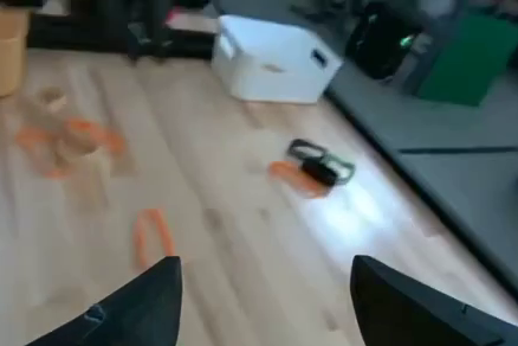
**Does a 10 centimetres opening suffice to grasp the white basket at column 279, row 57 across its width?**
Nope

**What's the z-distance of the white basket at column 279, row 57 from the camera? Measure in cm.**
72.1 centimetres

